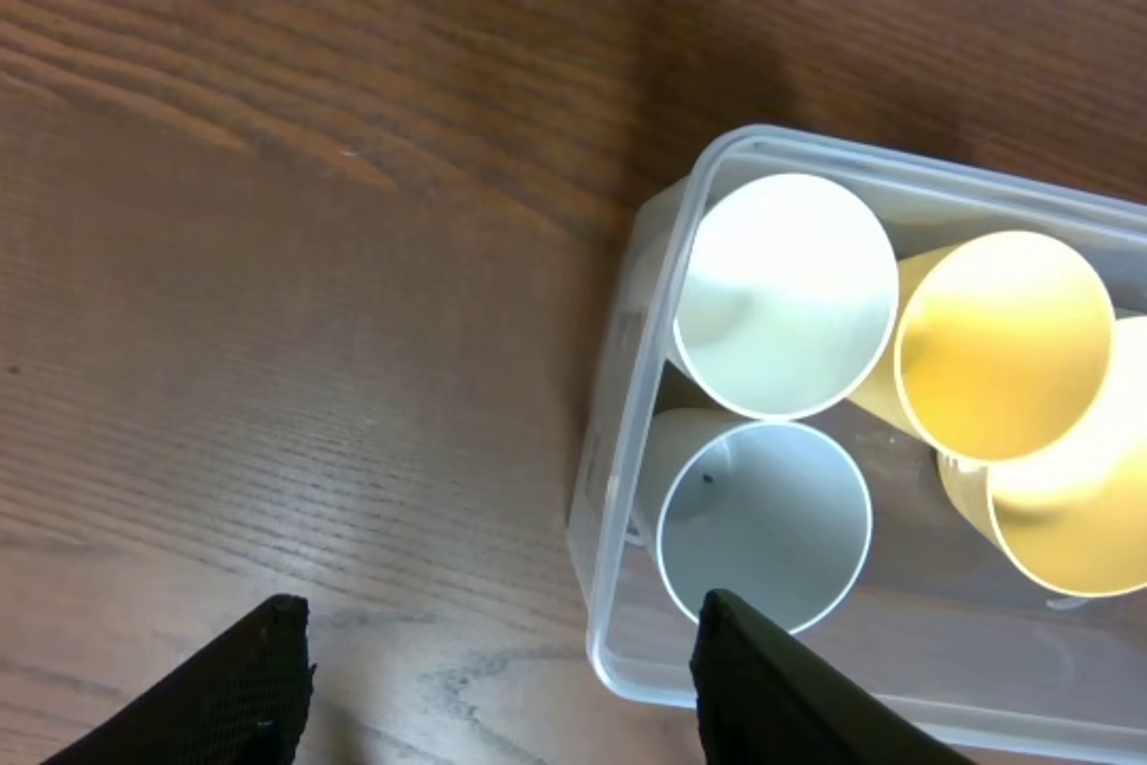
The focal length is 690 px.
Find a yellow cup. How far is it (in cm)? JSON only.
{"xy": [984, 383], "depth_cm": 25.3}
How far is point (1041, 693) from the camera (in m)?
0.357
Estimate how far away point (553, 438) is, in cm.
31.3
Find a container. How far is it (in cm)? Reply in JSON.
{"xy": [1018, 668], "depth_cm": 35.3}
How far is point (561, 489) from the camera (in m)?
0.317
